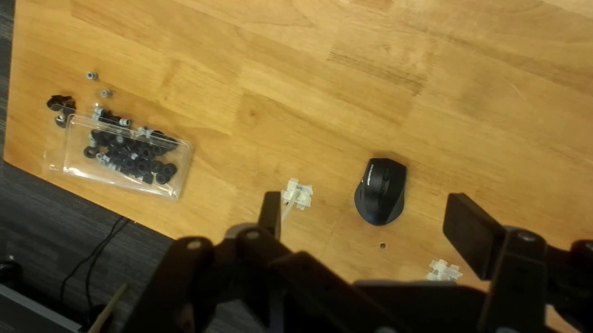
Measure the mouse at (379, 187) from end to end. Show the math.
Real size ~ 10.0 cm
Opposite edges: (376, 225), (383, 158)
Size in the image = sqrt((383 - 376)**2 + (225 - 158)**2) = 67 px
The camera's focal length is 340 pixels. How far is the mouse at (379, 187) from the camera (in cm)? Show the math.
Depth = focal length * real size / size in the image = 340 * 10.0 / 67 = 50.7 cm
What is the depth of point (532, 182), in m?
0.460
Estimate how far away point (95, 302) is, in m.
1.771
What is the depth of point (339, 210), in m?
0.528
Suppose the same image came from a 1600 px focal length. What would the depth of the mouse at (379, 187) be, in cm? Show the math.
Depth = focal length * real size / size in the image = 1600 * 10.0 / 67 = 238.8 cm
